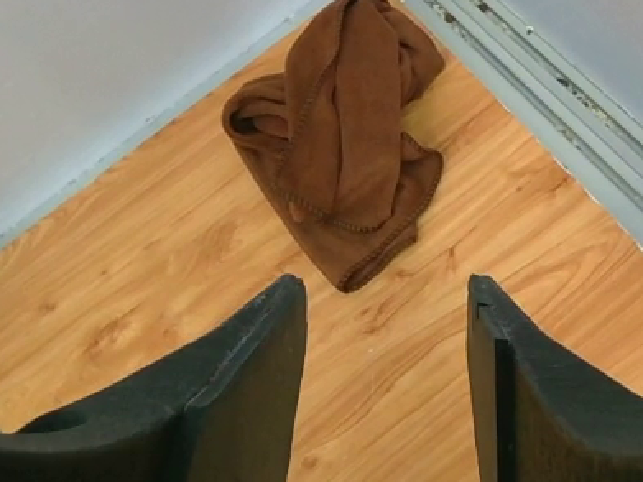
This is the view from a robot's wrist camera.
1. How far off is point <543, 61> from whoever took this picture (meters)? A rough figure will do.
The camera is 0.57 m from point <543, 61>.
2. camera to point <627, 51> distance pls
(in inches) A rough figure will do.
Roughly 18 in.
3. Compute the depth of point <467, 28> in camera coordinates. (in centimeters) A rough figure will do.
That's 59 cm.
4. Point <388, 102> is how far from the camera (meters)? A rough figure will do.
The camera is 0.51 m from point <388, 102>.
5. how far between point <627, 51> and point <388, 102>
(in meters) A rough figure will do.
Just about 0.17 m.
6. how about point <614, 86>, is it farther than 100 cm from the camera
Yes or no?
no
